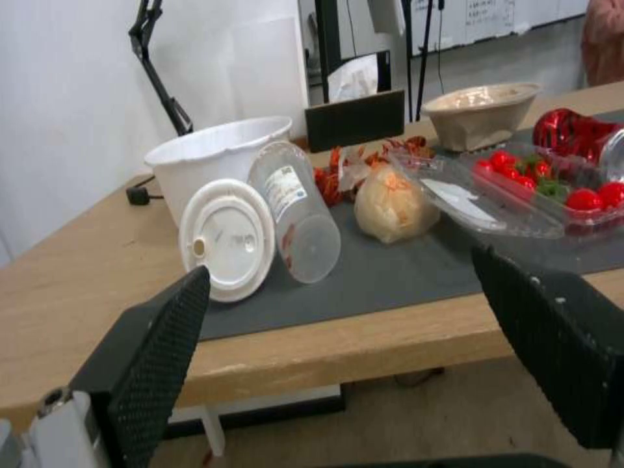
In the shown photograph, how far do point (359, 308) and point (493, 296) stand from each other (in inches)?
6.30

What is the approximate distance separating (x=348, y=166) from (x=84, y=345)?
0.929 ft

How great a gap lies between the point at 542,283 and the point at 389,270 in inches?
8.34

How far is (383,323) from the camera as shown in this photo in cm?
24.3

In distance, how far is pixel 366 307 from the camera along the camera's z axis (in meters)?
0.259

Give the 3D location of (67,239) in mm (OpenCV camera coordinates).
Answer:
(-420, -3, 536)

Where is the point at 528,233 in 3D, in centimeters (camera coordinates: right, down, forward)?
(17.2, -0.5, 25.0)

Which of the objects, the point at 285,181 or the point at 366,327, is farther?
the point at 285,181

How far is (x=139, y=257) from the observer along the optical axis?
41.9cm

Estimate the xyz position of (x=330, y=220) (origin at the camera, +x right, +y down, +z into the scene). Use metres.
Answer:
(0.017, -0.014, 0.286)

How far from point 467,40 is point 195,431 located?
254.7 centimetres

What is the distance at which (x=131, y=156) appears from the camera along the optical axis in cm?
80.6

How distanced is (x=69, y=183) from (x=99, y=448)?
96.8 centimetres

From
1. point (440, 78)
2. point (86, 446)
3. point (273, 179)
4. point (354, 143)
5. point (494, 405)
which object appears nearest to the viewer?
point (86, 446)

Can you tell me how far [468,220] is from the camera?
28.0 centimetres

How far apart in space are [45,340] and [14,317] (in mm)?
92

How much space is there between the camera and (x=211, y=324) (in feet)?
0.902

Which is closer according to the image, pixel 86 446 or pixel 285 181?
pixel 86 446

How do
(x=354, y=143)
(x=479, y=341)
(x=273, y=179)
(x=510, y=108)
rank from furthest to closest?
(x=354, y=143) > (x=510, y=108) > (x=273, y=179) > (x=479, y=341)

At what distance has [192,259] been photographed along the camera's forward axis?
0.270 meters

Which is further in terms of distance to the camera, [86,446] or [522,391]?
[522,391]

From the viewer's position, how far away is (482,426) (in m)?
0.968

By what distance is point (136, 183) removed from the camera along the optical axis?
78.2cm
